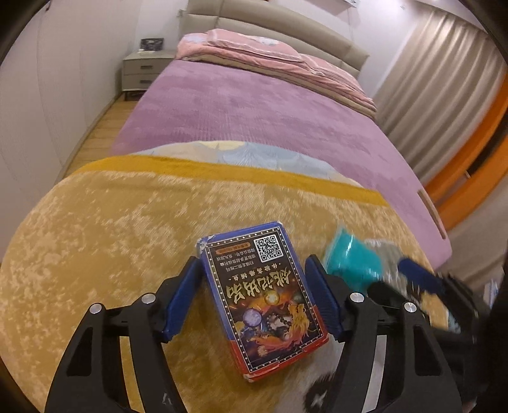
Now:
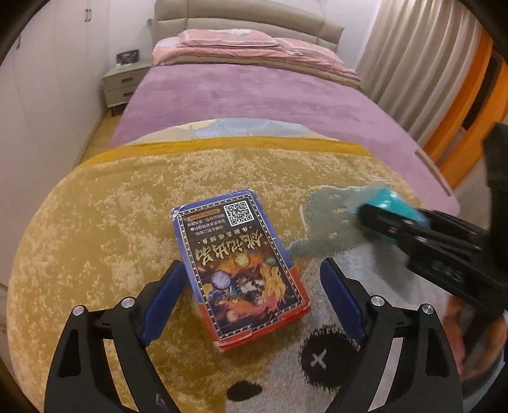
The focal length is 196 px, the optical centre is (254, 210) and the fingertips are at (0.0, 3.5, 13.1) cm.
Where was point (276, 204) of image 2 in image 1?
[302, 255]
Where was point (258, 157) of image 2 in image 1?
[288, 199]
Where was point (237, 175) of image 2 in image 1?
[267, 218]
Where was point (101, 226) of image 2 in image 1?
[110, 251]
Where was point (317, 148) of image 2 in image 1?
[343, 195]
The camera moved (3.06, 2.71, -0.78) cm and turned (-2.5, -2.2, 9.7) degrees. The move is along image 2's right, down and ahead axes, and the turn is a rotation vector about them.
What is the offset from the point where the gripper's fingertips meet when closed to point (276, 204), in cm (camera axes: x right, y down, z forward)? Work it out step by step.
Same point in image 1: (302, 255)
Lens distortion: small
Corrected for the turn = (302, 255) rotated by (2.5, 2.2, -9.7) degrees = (316, 237)
Shift in x = 316 - 276 = 40 px
Pixels from centre = 316 - 254 = 62 px
Depth = (focal length · move right - pixels from centre · move ahead) / shift = (196 · 3.06 - 62 · (-0.78)) / 40 = (599.76 - (-48.36)) / 40 = 648.12 / 40 = 16.2 cm
Right of the camera = (x - centre x) · depth / focal length = (276 - 254) · 16.2 / 196 = 1.8 cm
Down from the camera = (y - centre y) · depth / focal length = (204 - 210) · 16.2 / 196 = -0.5 cm
Offset = (right, down, depth) - fingertips = (1.8, -0.5, 16.2) - (0.0, 3.5, 13.1) = (1.8, -4.0, 3.1) cm
Would the fingertips close on that exact spot? no
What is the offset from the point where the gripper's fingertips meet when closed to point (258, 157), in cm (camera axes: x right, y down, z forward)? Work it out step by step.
Same point in image 1: (288, 199)
Lens distortion: small
Corrected for the turn = (288, 199) rotated by (2.5, 2.2, -9.7) degrees = (293, 184)
Shift in x = 293 - 258 = 35 px
Pixels from centre = 293 - 254 = 39 px
Depth = (focal length · move right - pixels from centre · move ahead) / shift = (196 · 3.06 - 39 · (-0.78)) / 35 = (599.76 - (-30.42)) / 35 = 630.18 / 35 = 18.0 cm
Right of the camera = (x - centre x) · depth / focal length = (258 - 254) · 18.0 / 196 = 0.4 cm
Down from the camera = (y - centre y) · depth / focal length = (157 - 210) · 18.0 / 196 = -4.9 cm
Offset = (right, down, depth) - fingertips = (0.4, -4.9, 18.0) - (0.0, 3.5, 13.1) = (0.4, -8.4, 4.9) cm
Would the fingertips close on that exact spot? no
